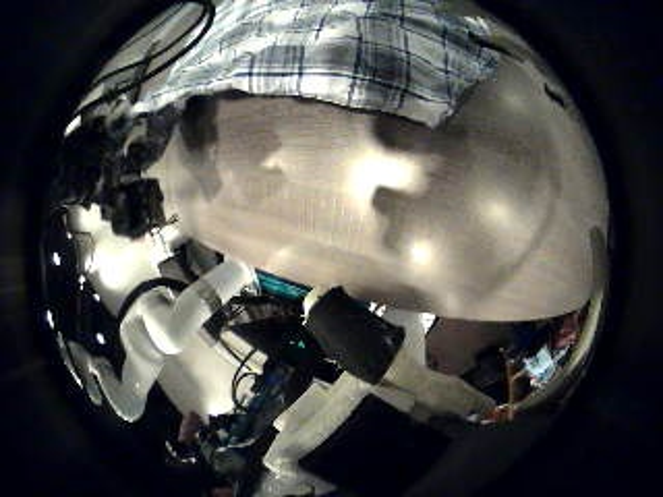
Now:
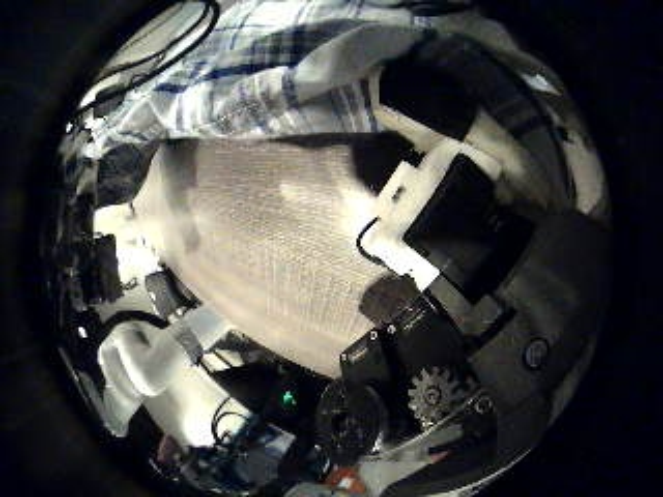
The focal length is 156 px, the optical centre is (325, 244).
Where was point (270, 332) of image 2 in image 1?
[280, 255]
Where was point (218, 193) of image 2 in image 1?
[238, 149]
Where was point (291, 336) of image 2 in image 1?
[299, 254]
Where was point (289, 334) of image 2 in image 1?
[297, 253]
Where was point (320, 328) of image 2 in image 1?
[316, 236]
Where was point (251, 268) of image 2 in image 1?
[268, 203]
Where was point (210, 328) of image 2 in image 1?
[228, 279]
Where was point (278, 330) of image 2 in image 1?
[288, 251]
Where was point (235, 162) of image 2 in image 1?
[250, 125]
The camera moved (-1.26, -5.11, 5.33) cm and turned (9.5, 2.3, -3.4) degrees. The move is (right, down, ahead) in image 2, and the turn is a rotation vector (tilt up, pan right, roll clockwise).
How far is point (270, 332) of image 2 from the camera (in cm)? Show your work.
Same point in image 1: (280, 255)
Lens distortion: too large to triangulate
Estimated depth ≈ 15.6 cm
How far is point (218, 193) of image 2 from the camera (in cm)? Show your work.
Same point in image 1: (238, 149)
Lens distortion: too large to triangulate
Estimated depth ≈ 12.1 cm
